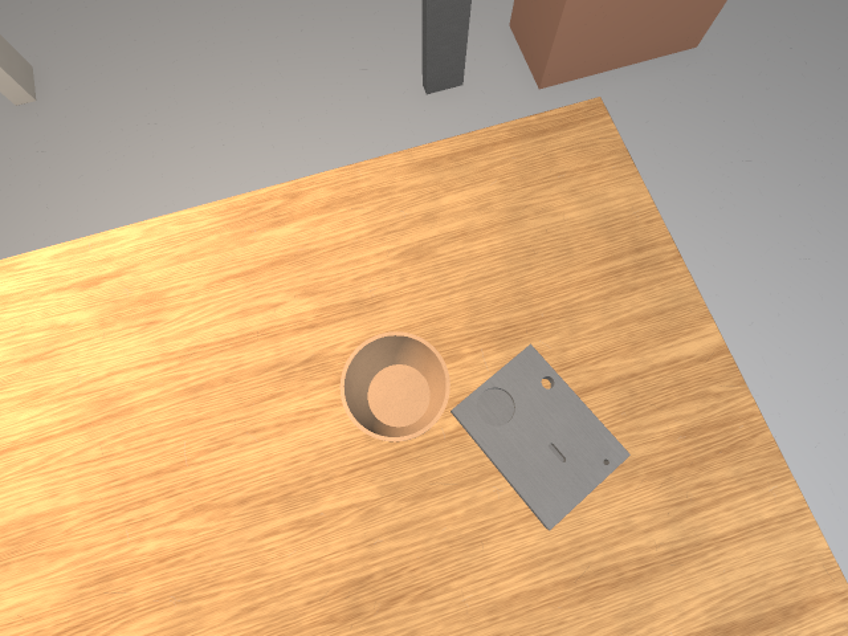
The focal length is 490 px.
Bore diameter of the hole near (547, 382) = 0.014 m
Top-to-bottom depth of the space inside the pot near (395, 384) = 0.075 m
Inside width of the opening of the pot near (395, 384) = 0.101 m
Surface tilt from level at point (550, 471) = 0°
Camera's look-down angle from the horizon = 73°
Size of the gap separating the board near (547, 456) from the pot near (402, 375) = 0.016 m
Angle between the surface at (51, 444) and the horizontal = 0°
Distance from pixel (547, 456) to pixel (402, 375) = 0.182 m
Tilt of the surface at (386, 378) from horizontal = 1°
